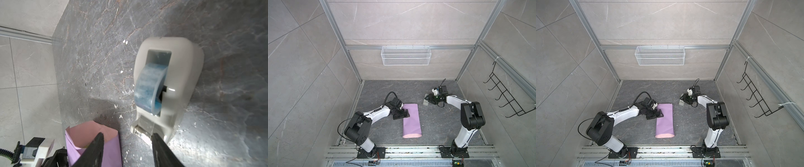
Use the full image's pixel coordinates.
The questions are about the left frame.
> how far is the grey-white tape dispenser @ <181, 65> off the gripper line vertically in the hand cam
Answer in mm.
Estimate: 67 mm up.
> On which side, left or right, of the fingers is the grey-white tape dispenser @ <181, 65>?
It's right for the grey-white tape dispenser @ <181, 65>.
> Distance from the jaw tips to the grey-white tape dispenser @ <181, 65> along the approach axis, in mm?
9 mm ahead.
